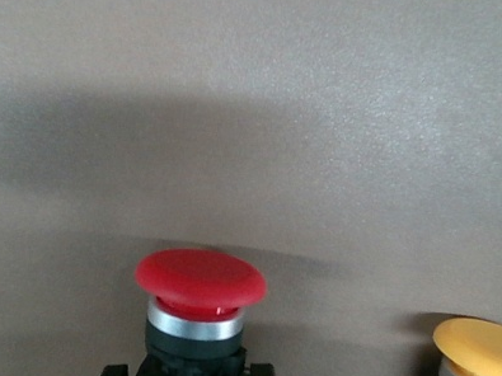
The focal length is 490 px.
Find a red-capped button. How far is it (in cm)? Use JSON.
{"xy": [201, 285], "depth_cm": 13.5}
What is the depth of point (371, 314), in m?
0.170
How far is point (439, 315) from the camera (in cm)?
16.9
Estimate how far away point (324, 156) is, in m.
0.161
